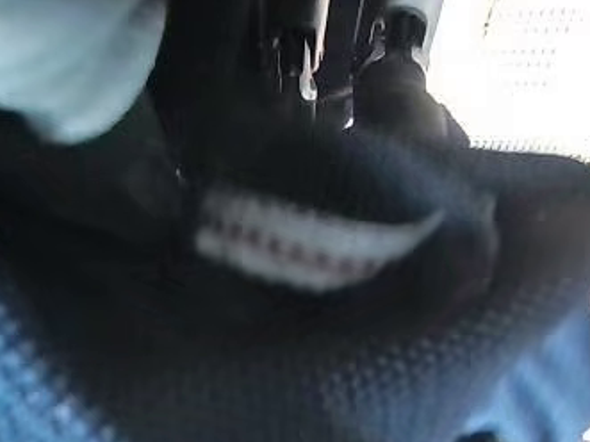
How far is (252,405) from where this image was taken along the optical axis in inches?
2.61

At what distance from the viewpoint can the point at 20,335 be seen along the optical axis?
5.6 cm

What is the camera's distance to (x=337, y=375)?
0.07 m

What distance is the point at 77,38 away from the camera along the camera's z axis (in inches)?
2.27

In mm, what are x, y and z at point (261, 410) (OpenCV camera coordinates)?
(-4, 22, 67)

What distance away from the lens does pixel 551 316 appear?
0.250ft

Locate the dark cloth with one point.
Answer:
[120, 426]

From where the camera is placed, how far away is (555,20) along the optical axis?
1.337 feet

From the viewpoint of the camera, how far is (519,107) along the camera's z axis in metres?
0.46

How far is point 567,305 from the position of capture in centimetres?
7.7
